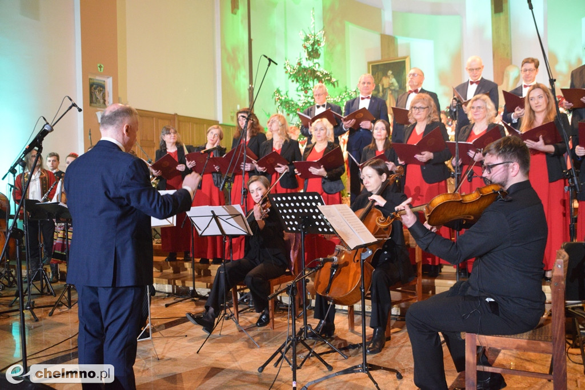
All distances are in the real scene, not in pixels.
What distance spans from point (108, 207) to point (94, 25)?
925 cm

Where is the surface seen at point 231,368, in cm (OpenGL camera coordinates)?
(-44, -127, -373)

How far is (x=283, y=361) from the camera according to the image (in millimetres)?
3830

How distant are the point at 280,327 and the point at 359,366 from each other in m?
1.64

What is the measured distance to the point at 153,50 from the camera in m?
12.1

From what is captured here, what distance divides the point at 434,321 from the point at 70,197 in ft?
6.82

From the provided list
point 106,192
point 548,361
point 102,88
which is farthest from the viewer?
point 102,88

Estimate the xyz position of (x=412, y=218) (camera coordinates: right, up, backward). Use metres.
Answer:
(0.64, -0.13, -2.75)

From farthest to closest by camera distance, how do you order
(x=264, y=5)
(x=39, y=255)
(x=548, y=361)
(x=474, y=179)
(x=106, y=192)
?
1. (x=264, y=5)
2. (x=39, y=255)
3. (x=474, y=179)
4. (x=548, y=361)
5. (x=106, y=192)

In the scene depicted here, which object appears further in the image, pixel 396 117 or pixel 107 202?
pixel 396 117

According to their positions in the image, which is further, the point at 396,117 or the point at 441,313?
the point at 396,117

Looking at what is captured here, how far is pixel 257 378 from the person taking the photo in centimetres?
350

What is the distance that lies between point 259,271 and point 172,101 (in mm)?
8868

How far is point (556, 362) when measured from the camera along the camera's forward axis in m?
2.53

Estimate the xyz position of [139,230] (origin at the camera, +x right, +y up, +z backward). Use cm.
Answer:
(-83, -19, -276)

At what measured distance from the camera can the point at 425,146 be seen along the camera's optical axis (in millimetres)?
4750

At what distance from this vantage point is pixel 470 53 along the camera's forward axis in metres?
11.6

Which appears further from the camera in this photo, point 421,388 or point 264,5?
point 264,5

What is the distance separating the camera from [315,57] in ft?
40.1

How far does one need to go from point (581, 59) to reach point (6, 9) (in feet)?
36.4

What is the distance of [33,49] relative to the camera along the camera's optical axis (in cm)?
977

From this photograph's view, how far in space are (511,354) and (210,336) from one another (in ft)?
8.22

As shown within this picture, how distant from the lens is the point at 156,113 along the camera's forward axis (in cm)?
1211
